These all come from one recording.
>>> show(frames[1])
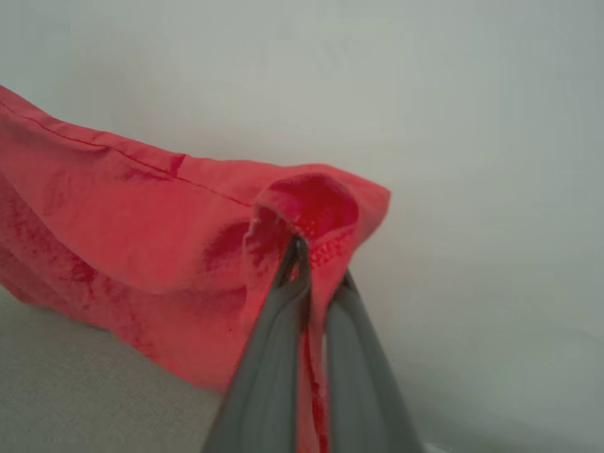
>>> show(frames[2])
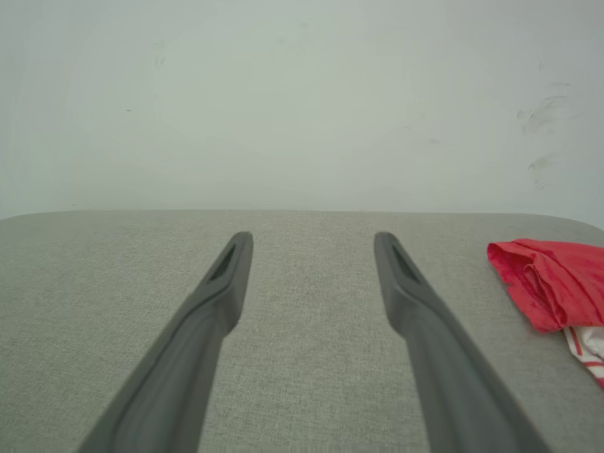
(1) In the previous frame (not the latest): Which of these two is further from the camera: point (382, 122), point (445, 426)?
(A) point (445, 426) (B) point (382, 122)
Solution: (A) point (445, 426)
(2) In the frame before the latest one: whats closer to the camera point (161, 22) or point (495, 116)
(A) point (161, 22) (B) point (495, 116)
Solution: (B) point (495, 116)
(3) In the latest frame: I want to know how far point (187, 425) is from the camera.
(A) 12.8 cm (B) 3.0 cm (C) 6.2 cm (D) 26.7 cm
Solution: (C) 6.2 cm
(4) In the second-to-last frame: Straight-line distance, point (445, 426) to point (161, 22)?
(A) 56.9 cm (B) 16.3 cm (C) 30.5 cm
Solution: (A) 56.9 cm
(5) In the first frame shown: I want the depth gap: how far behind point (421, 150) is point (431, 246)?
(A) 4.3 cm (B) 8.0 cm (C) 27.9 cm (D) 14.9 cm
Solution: (A) 4.3 cm
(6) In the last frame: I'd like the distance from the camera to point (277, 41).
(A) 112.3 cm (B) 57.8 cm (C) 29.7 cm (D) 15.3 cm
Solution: (B) 57.8 cm
